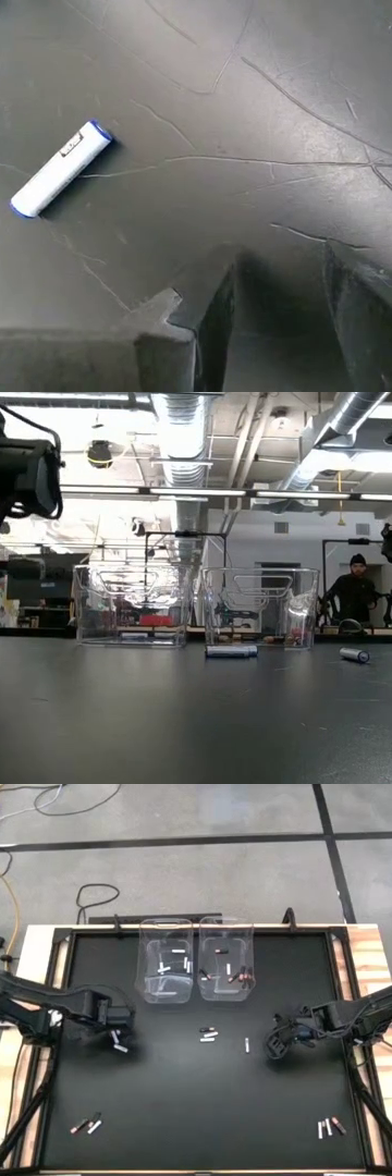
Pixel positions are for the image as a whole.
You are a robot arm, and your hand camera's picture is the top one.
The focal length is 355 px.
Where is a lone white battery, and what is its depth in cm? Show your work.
Position in the image: (60, 169)
Opposite edges: (18, 213), (102, 129)
Size in pixels = √((102 - 18)² + (213 - 129)²) = 119 px
True size ≈ 4.3 cm
Distance from the camera = focal length · true size / size in pixels = 355 · 4.3 / 119 = 12.8 cm
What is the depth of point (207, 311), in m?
0.066
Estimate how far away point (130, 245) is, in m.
0.128
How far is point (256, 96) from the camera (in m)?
0.126
